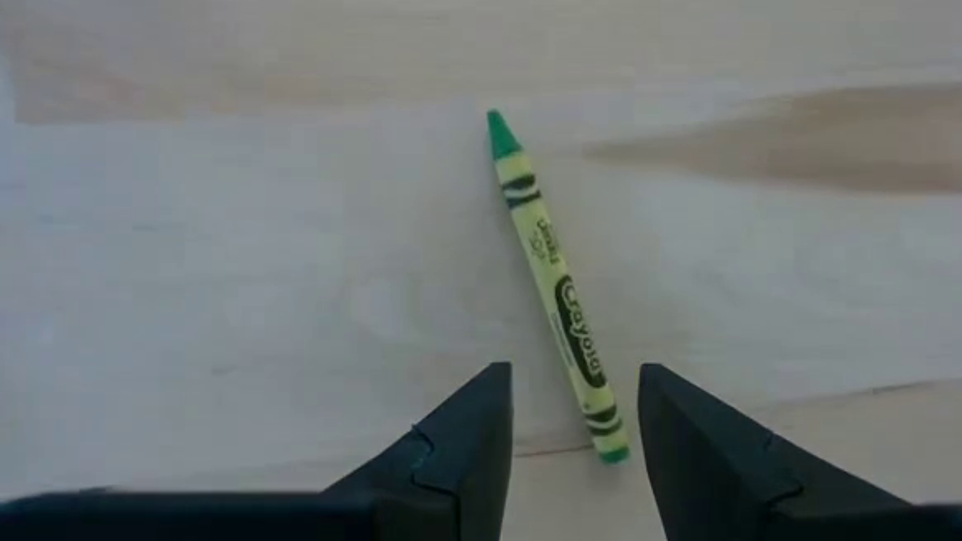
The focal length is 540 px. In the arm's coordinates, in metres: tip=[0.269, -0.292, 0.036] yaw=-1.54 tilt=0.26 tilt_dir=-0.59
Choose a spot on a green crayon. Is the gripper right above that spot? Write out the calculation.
Green crayon: pixel (557, 282)
Going straight down, the gripper lands at: (557, 359)
Error right in the picture ≈ 0.001 m
Error up in the picture ≈ 0.020 m
Picture right, in the arm's axes = (cos(yaw), sin(yaw)) = (cos(-1.54), sin(-1.54)) = (0.031, -1.000)
Picture up, in the arm's axes = (-sin(yaw), cos(yaw)) = (1.000, 0.031)
Move = error right × picture right + error up × picture up = 0.001 × (0.031, -1.000) + 0.020 × (1.000, 0.031) = (0.020, 0.000) m
Target = tip + move = (0.269, -0.292) + (0.020, 0.000) = (0.289, -0.292) m
Length of the move = √(0.020² + 0.000²) = 0.02000 m
Lined up (within 0.02 m)? 0.02000 ≥ 0.02, so no
